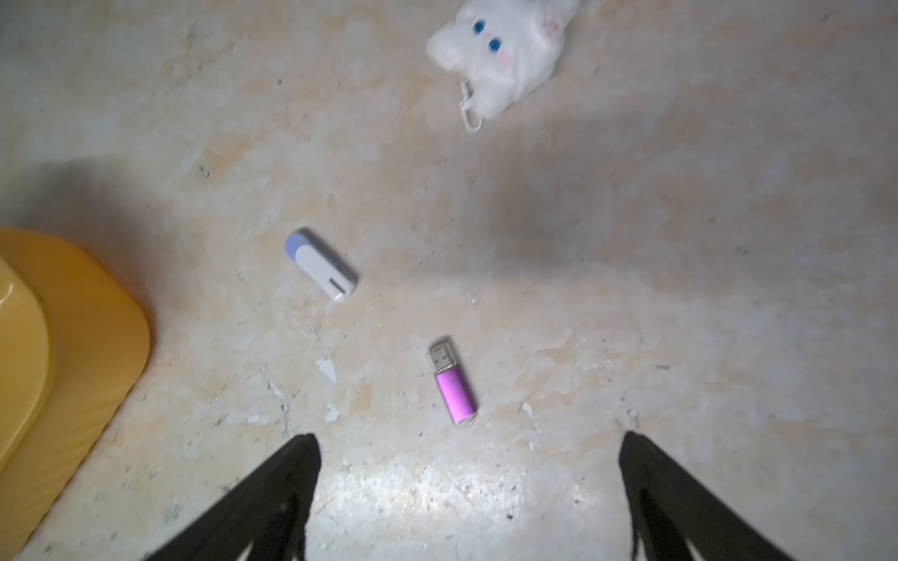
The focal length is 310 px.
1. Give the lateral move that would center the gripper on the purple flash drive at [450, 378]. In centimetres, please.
Left 0.9 centimeters.
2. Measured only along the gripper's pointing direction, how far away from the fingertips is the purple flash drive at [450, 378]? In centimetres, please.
9.9 centimeters.
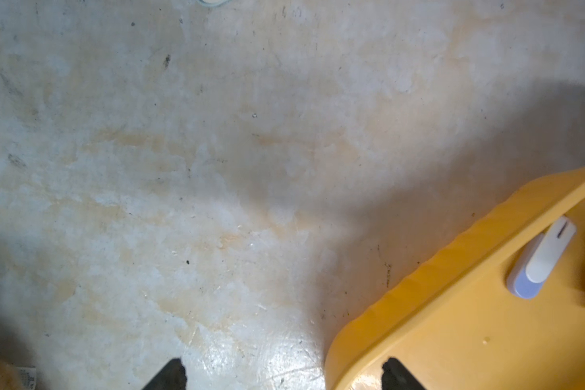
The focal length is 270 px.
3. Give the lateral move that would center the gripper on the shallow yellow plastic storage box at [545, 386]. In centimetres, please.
Right 18.3 centimeters.
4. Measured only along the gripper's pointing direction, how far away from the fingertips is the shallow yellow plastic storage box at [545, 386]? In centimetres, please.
5.7 centimeters.
